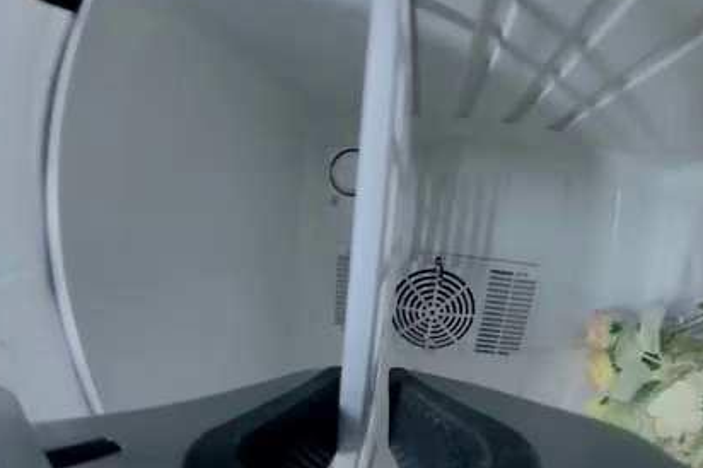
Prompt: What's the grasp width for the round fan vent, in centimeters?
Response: 8.1 cm

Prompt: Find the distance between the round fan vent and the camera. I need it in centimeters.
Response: 24.0 cm

